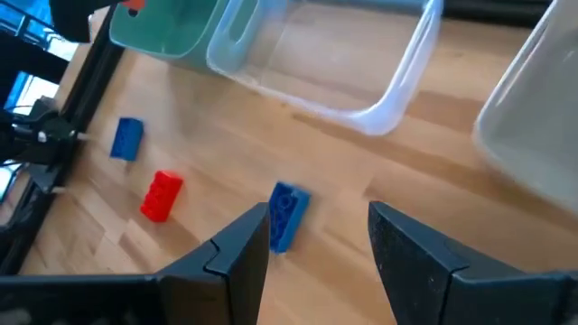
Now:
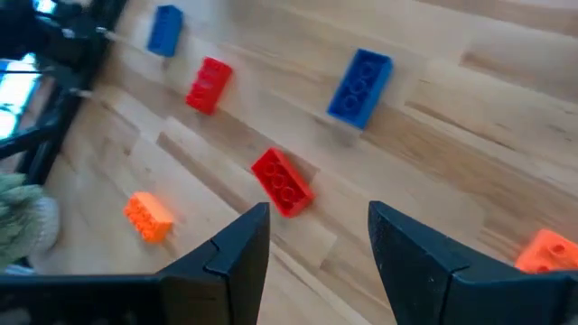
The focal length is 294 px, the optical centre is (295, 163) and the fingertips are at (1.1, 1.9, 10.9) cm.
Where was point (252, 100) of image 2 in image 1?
[198, 210]
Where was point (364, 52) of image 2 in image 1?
[282, 186]
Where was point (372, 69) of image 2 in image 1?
[289, 201]
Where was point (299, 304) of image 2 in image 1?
out of view
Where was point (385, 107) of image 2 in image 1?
[305, 231]
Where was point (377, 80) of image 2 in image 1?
[294, 212]
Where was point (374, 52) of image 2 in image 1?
[290, 186]
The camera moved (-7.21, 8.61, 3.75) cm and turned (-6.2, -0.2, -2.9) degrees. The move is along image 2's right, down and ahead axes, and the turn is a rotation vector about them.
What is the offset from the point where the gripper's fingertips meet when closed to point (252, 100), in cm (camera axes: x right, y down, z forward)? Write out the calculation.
In image 1: (198, 210)
Lens distortion: small
With the camera's turn undone = (198, 210) rotated by (6.2, 0.2, 2.9) degrees = (199, 173)
Shift in y = 173 - 100 = 73 px
Pixels from centre = 173 - 163 = 10 px
Depth = (focal length × move down - pixels from centre × move ahead) / shift = (294 × 8.61 - 10 × 3.75) / 73 = (2531.34 - 37.5) / 73 = 2493.84 / 73 = 34.2 cm
Right of the camera = (x - centre x) × depth / focal length = (252 - 295) × 34.2 / 294 = -5.0 cm
Down from the camera = (y - centre y) × depth / focal length = (100 - 163) × 34.2 / 294 = -7.3 cm
Offset = (right, down, depth) - fingertips = (-5.0, -7.3, 34.2) - (1.1, 1.9, 10.9) = (-6.1, -9.2, 23.3) cm
Between the fingers? no
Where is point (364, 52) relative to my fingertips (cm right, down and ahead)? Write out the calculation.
In image 1: (282, 186)
Lens distortion: small
With the camera's turn undone = (282, 186) rotated by (6.2, 0.2, 2.9) degrees = (283, 153)
Shift in y = 153 - 52 = 101 px
Pixels from centre = 153 - 163 = -10 px
Depth = (focal length × move down - pixels from centre × move ahead) / shift = (294 × 8.61 - (-10) × 3.75) / 101 = (2531.34 - (-37.5)) / 101 = 2568.84 / 101 = 25.4 cm
Right of the camera = (x - centre x) × depth / focal length = (364 - 295) × 25.4 / 294 = 6.0 cm
Down from the camera = (y - centre y) × depth / focal length = (52 - 163) × 25.4 / 294 = -9.6 cm
Offset = (right, down, depth) - fingertips = (6.0, -9.6, 25.4) - (1.1, 1.9, 10.9) = (4.9, -11.5, 14.5) cm
Between the fingers? no
